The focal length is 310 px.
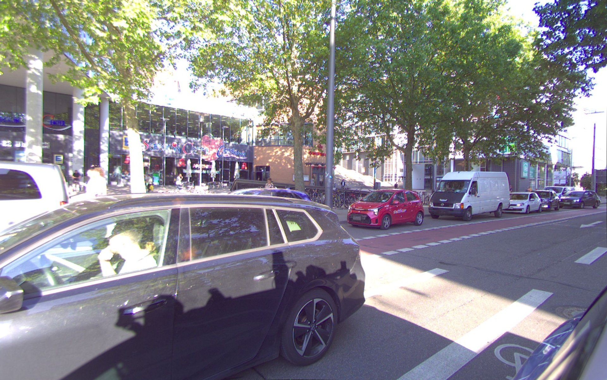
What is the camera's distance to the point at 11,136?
2756 cm

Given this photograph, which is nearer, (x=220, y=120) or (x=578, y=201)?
(x=578, y=201)

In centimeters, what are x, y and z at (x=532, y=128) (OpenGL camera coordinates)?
(2248, 539, -3026)

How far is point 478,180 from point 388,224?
7.66m

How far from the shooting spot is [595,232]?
1105cm

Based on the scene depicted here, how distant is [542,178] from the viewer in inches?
2552

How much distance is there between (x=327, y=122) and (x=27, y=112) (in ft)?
62.4

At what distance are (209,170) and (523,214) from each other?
1379 inches

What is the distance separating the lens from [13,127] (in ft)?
99.9

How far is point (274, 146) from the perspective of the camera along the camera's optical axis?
4531 centimetres

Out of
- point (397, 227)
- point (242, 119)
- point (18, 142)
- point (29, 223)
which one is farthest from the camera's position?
point (18, 142)

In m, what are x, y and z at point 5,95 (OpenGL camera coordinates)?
(-31.92, 9.44, -34.09)

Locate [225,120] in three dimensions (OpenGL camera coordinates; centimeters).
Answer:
(-1122, 966, -4772)

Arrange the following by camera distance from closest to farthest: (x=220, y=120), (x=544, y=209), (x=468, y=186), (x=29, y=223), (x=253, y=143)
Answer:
(x=29, y=223) < (x=468, y=186) < (x=544, y=209) < (x=220, y=120) < (x=253, y=143)

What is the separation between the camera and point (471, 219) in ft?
50.7

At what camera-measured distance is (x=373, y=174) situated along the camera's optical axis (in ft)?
246

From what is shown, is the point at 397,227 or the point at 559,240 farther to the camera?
the point at 397,227

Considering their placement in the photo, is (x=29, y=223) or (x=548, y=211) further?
(x=548, y=211)

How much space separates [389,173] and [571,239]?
2684 inches

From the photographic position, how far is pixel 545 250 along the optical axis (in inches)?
305

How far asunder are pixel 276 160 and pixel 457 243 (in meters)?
37.7

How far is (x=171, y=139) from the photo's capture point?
39.4 meters

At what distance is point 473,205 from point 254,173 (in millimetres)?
34572
